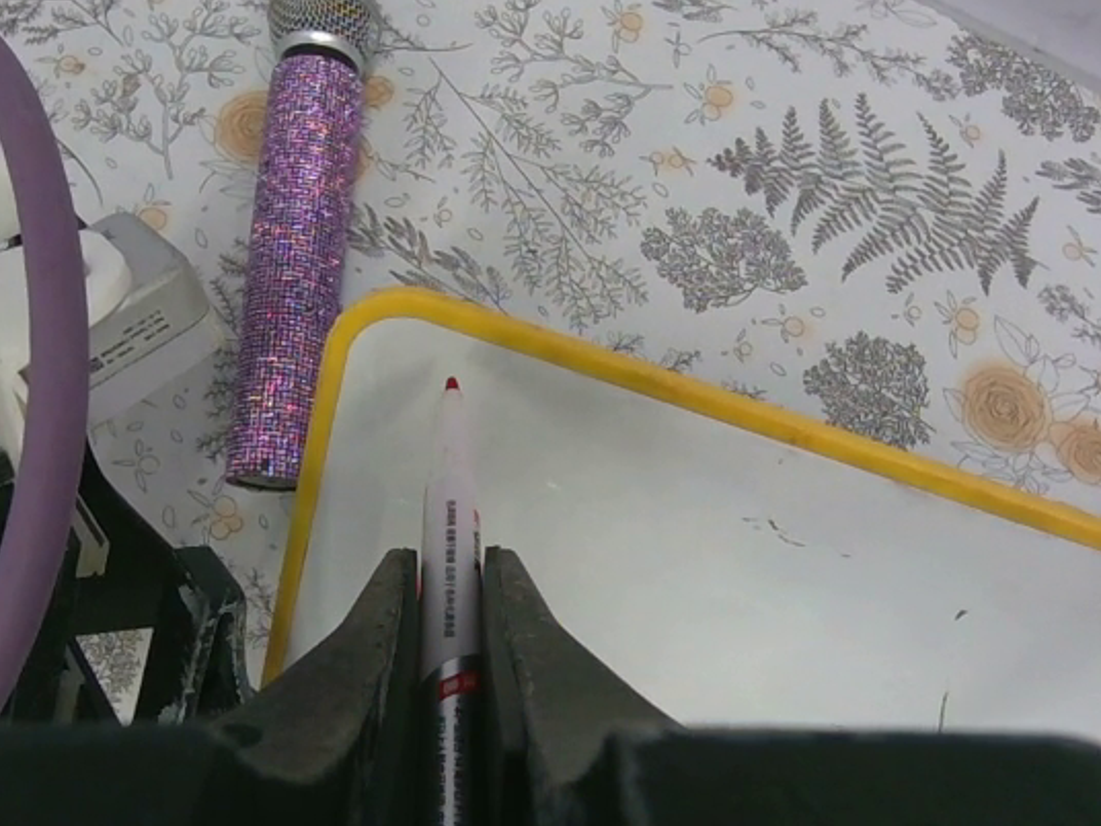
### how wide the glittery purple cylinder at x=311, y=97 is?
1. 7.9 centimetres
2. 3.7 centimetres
2.

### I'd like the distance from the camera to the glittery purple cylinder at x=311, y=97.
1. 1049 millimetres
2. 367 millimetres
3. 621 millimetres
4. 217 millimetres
2.

